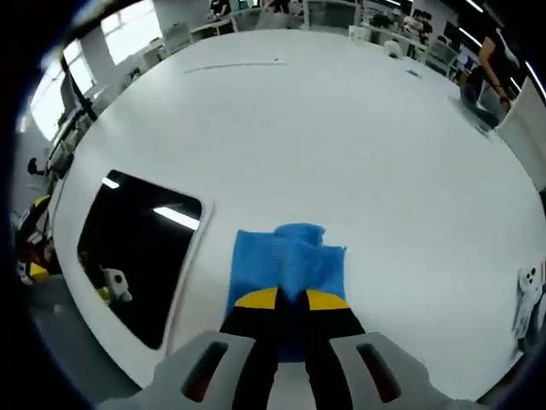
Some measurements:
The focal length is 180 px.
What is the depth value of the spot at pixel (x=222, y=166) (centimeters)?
Somewhere near 18 centimeters.
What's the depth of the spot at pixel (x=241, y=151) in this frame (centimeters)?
It's roughly 18 centimeters from the lens.
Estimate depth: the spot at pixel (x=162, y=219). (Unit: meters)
It's roughly 0.15 meters from the lens.
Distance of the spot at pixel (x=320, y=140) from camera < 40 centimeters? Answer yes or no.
Yes.
